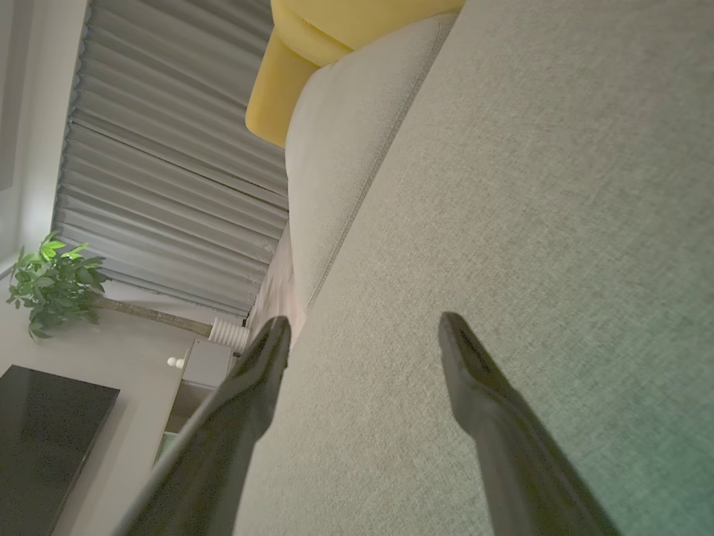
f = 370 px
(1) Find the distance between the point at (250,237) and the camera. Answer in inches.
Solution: about 152.8 inches
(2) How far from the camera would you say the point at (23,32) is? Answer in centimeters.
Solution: about 268.9 centimeters
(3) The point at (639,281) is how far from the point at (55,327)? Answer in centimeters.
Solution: about 390.0 centimeters
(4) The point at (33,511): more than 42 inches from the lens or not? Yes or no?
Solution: yes
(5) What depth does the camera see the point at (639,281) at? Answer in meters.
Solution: about 0.120 meters
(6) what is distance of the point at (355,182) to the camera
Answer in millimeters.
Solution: about 616 millimeters
